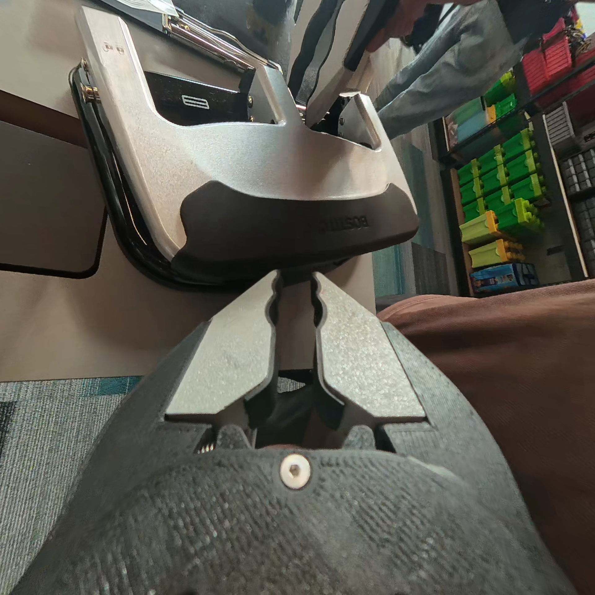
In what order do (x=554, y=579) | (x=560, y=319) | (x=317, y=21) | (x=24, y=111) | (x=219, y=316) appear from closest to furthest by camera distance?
(x=554, y=579)
(x=219, y=316)
(x=24, y=111)
(x=560, y=319)
(x=317, y=21)

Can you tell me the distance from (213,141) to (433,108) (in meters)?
1.435

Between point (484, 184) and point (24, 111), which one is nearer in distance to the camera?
point (24, 111)

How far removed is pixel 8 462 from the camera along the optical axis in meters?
0.636

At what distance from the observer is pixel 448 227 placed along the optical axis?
2169mm

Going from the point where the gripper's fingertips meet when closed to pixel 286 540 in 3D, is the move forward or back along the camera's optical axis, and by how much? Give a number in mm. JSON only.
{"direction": "back", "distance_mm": 111}

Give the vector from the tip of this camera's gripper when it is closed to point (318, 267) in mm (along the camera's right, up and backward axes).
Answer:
(22, 15, -98)

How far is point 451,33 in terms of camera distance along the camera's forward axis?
1.018 metres

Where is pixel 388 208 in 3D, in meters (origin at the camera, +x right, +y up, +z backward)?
(0.078, 0.076, -0.214)

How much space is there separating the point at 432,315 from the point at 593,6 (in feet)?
12.237

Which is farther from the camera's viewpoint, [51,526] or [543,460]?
[51,526]

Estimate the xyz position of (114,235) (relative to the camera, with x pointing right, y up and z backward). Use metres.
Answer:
(-0.130, 0.044, -0.177)

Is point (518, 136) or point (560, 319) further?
point (518, 136)

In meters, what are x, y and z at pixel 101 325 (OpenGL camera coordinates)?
(-0.129, -0.018, -0.164)

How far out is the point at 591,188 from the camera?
4.886 feet

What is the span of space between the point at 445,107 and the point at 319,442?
1484mm

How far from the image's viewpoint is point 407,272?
171.8 cm

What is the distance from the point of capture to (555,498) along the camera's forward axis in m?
0.153

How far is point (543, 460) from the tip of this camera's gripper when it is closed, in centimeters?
20.4

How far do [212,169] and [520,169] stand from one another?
2549 millimetres

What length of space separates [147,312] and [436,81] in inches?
58.40

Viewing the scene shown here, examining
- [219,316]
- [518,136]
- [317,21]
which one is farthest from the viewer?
[518,136]

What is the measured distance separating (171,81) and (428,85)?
137.4 centimetres

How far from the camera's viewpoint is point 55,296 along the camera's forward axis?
15.5 cm

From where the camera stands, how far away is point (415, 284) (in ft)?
5.728

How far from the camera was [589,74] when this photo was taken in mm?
1586

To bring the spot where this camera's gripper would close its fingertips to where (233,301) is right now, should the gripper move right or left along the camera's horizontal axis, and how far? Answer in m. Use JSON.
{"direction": "left", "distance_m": 0.027}
